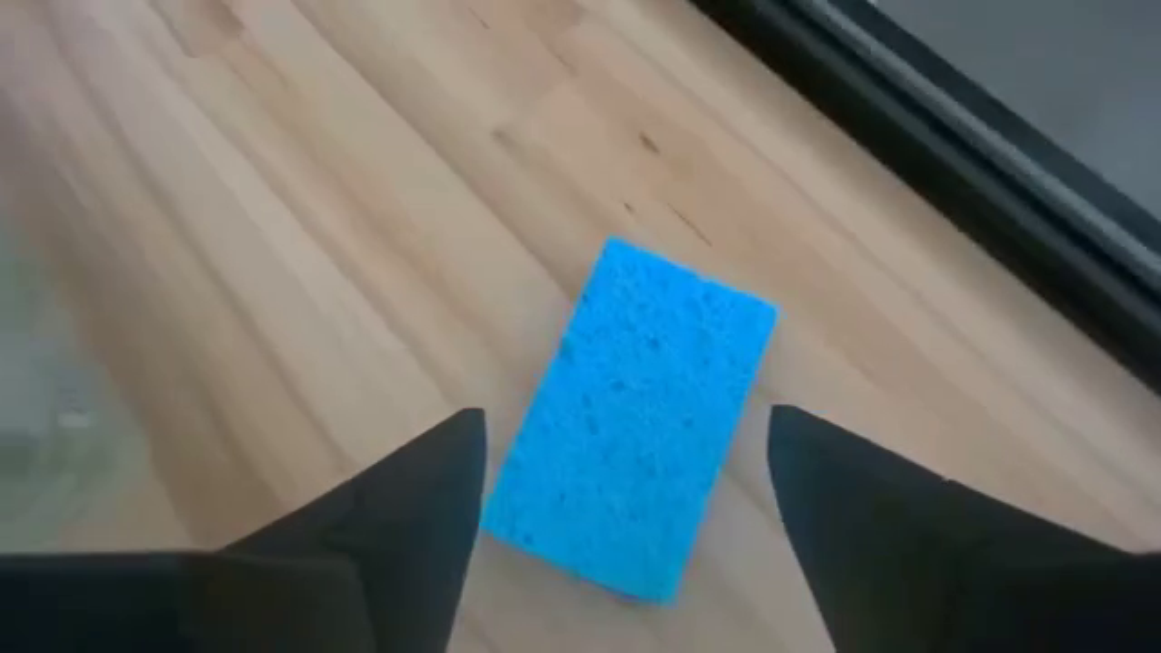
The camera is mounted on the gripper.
Report the longest visible dimension of the blue sponge seen at [634, 441].
10.2 cm.

Let me check the distance from the blue sponge seen at [634, 441] to the wooden counter seen at [327, 236].
13.4 cm.

Tell me how far into the scene the wooden counter seen at [327, 236] sits, measured from the camera.
21.6 cm.

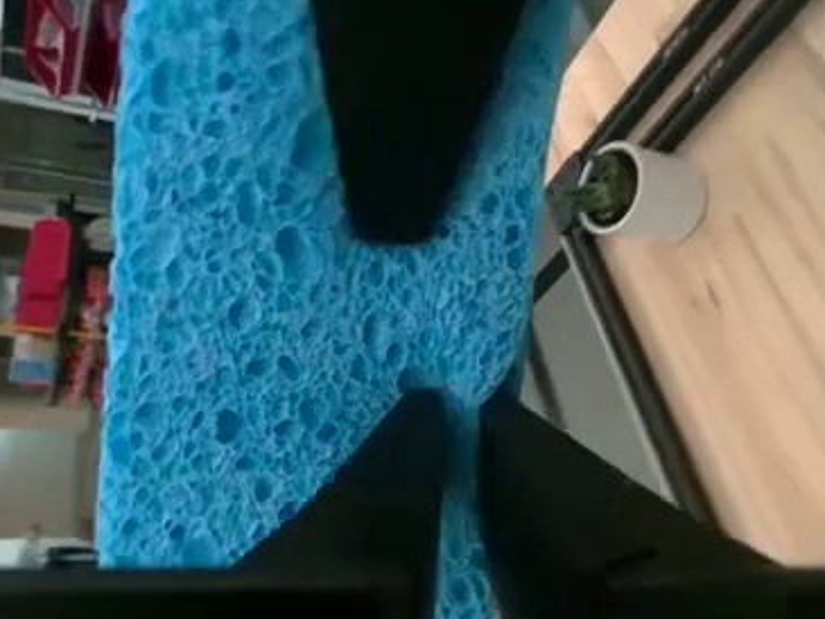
Report the longest visible dimension of the small white round cup seen at [638, 193].
10.5 cm.

Tell me how far into the scene the small white round cup seen at [638, 193] sits, measured from the camera.
56.8 cm.

